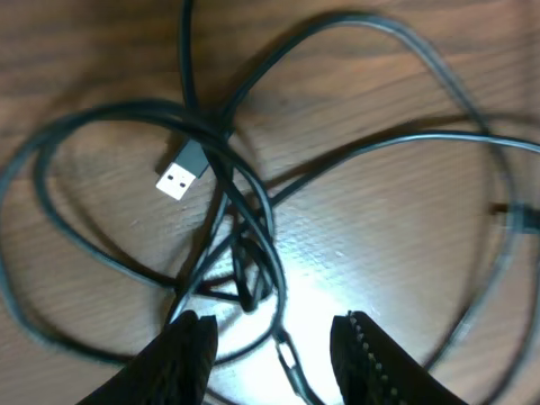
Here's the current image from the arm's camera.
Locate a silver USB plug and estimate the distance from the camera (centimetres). [180, 180], 15.8cm
